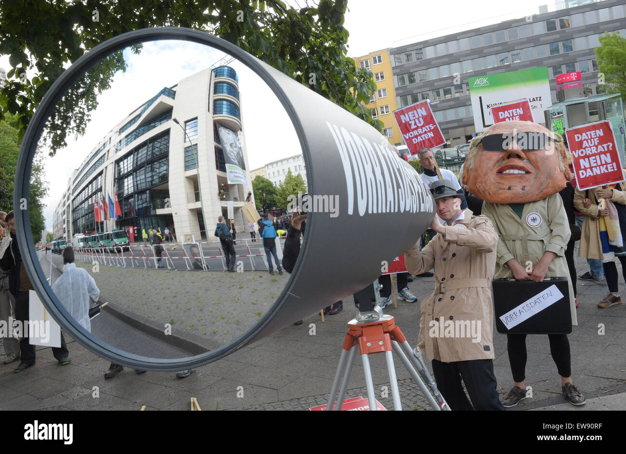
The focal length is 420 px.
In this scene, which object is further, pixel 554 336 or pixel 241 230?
pixel 554 336

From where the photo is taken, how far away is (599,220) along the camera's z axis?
4930mm

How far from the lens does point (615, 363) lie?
11.5 feet

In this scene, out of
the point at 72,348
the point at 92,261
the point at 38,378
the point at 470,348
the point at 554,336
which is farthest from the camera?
the point at 72,348

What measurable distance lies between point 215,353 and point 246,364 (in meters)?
3.73

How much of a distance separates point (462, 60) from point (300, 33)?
48.7 meters

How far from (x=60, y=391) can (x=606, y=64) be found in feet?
128

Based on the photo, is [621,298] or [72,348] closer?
[621,298]

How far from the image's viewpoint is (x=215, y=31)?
389 cm

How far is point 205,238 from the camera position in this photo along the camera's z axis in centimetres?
119

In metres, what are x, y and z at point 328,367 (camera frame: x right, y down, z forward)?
(0.15, 1.38, 4.16)

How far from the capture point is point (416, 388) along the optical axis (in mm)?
3451

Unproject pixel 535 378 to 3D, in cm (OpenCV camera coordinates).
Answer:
(182, 124, 346)

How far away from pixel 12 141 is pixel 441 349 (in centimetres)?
524

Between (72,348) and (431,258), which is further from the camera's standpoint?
(72,348)

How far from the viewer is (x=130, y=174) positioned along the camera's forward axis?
1.31 meters

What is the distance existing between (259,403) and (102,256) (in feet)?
8.18

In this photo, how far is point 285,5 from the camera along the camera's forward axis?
414 centimetres

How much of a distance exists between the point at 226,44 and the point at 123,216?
655 mm

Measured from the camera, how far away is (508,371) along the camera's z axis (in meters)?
3.66

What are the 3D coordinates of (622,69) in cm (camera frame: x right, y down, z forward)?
(2253, -1143, 3077)

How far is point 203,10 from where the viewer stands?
3.64m

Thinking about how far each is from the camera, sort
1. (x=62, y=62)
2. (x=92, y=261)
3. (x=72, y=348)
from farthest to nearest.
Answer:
(x=72, y=348) > (x=62, y=62) > (x=92, y=261)
